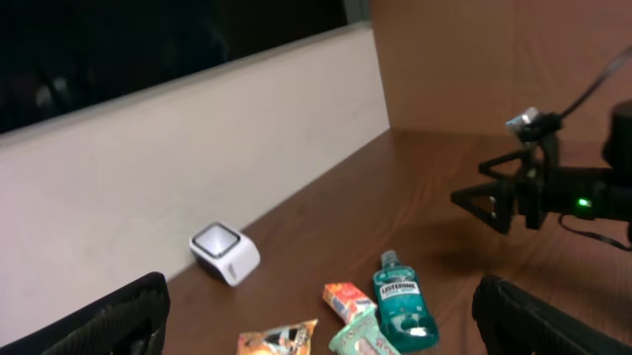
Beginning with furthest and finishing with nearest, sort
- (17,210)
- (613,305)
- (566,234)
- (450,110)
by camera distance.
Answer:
1. (450,110)
2. (566,234)
3. (17,210)
4. (613,305)

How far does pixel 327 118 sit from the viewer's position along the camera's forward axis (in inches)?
37.55

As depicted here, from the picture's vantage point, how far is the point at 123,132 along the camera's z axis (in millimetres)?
599

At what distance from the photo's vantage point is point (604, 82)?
747mm

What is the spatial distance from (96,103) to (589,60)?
107.0 cm

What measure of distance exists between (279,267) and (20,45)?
0.581 meters

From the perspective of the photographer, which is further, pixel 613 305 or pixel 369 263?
pixel 369 263

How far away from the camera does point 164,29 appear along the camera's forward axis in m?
0.652

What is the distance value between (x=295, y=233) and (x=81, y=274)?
1.372ft

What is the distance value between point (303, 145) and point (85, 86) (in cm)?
51.1

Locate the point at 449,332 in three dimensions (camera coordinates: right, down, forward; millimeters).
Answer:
(185, 219, 449)

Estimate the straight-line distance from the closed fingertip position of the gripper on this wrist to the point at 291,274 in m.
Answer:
0.554

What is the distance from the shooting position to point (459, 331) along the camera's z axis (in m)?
0.447

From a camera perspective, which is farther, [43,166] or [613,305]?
[43,166]

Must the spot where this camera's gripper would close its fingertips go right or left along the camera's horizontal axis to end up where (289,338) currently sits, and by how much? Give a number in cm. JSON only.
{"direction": "left", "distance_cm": 3.8}

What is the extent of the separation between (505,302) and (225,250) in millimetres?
610

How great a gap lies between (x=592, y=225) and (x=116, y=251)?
883 millimetres

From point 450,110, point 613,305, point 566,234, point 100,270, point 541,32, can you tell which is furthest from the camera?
point 450,110

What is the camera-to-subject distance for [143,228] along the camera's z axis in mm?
647

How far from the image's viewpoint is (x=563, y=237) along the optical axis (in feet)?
1.809

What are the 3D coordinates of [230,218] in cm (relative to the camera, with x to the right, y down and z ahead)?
(-21.4, 9.8, 78.1)

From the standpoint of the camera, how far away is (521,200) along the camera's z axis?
1.223 feet

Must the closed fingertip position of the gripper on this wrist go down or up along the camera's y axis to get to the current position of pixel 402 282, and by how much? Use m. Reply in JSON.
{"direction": "down", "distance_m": 0.129}

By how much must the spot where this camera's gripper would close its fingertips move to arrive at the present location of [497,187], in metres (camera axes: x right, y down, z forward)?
(0.208, -0.022, 0.274)

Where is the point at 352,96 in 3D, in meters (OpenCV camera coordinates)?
(0.107, -0.260, 1.016)

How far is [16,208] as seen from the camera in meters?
0.511
